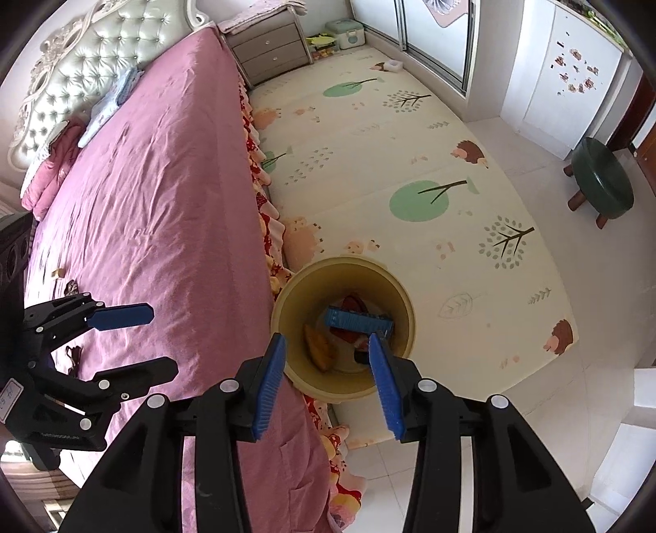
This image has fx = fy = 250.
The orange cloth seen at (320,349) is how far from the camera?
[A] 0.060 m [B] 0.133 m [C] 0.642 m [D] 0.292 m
C
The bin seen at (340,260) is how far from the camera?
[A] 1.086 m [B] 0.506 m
B
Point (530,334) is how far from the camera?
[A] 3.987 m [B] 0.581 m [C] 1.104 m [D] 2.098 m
B
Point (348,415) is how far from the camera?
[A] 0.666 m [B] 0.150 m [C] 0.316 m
A
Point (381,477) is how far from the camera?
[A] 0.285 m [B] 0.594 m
B
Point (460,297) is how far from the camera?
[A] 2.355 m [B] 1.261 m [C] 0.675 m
C
